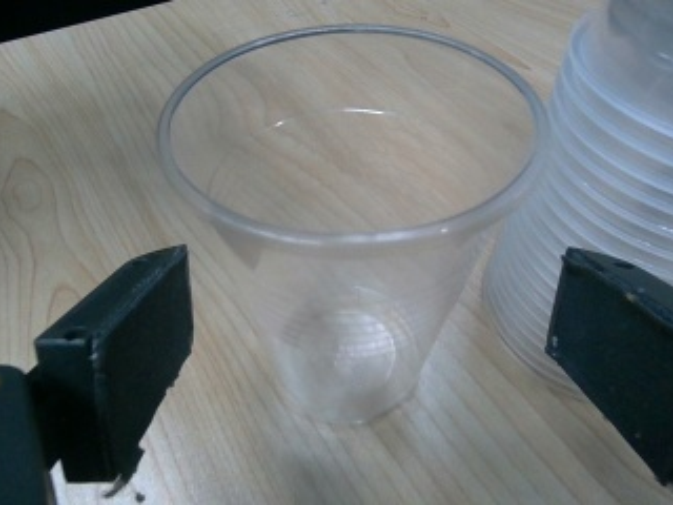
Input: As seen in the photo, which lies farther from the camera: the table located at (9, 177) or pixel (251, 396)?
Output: the table located at (9, 177)
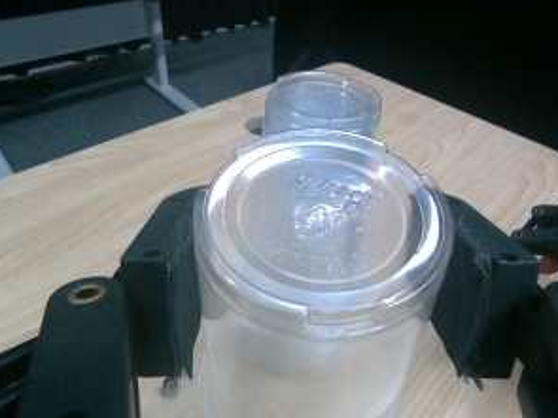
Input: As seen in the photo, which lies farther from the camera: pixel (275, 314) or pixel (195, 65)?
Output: pixel (195, 65)
